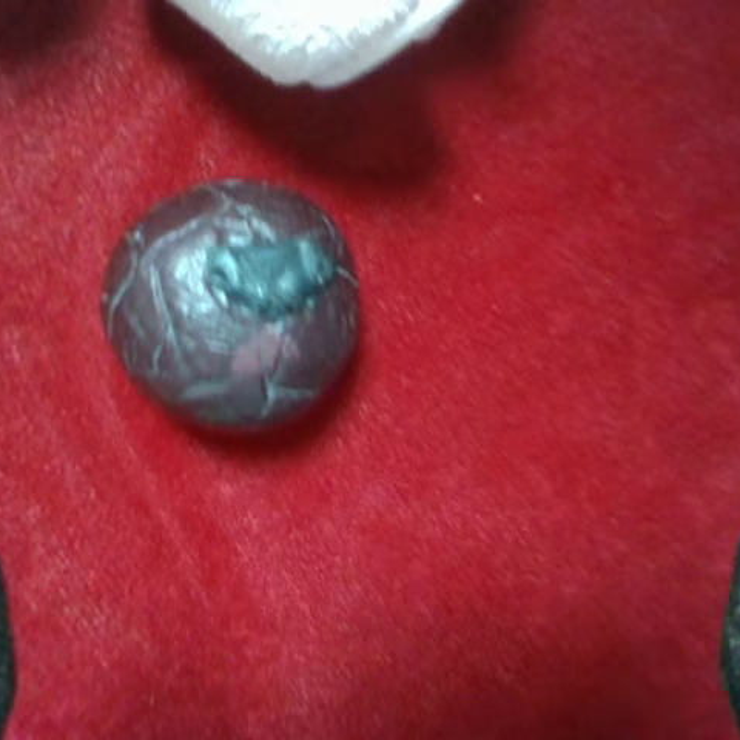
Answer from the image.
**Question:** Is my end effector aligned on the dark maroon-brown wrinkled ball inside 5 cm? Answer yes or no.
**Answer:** Yes

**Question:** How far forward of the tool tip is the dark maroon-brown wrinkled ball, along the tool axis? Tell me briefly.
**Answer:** 9.0 cm more.

